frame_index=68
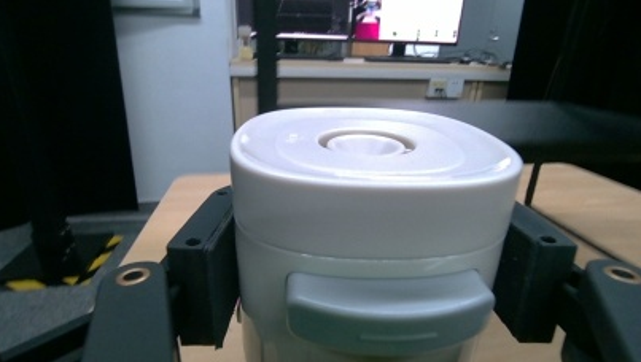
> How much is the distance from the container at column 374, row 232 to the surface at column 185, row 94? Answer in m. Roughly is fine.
Approx. 1.69 m
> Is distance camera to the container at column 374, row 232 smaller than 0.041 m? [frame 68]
No
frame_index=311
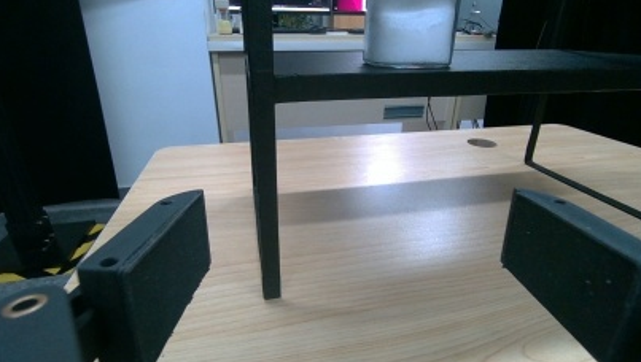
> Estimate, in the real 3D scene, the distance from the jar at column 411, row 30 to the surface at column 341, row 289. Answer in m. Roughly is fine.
Approx. 0.18 m
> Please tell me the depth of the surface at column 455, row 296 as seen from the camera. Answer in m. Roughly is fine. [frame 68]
Approx. 0.06 m
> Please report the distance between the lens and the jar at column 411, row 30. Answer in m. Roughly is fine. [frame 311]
Approx. 0.20 m
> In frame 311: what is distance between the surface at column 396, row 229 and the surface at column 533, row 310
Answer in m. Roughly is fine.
Approx. 0.13 m
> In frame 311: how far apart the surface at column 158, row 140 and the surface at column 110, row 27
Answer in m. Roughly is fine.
Approx. 0.49 m
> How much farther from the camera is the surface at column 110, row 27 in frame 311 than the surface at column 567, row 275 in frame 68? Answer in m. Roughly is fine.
1.32 m
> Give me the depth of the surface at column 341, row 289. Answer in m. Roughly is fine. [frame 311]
Approx. 0.26 m
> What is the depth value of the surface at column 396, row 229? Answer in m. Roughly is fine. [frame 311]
Approx. 0.34 m
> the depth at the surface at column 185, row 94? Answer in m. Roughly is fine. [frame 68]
Approx. 1.58 m
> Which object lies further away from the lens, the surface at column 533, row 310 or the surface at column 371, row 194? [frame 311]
The surface at column 371, row 194
